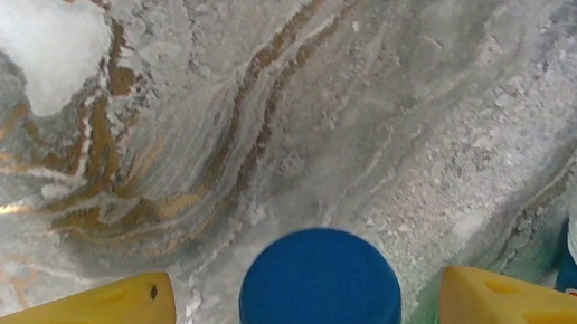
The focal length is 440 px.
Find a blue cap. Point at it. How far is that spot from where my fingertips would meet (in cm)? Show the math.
Where the fingertips would meet: pixel (307, 289), depth ≈ 9.3 cm
Blue cap: pixel (320, 304), depth ≈ 7.5 cm
Forward = object depth - fingertip depth = 7.5 - 9.3 = -1.8 cm
Right of the fingertips ≈ 0.2 cm
Down from the fingertips ≈ -0.4 cm
Total distance = √(forward² + right² + down²) = √((-1.8)² + 0.2² + (-0.4)²) = 1.9 cm
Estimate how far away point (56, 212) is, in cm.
8.4
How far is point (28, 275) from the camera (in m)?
0.090
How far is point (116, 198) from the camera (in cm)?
8.7
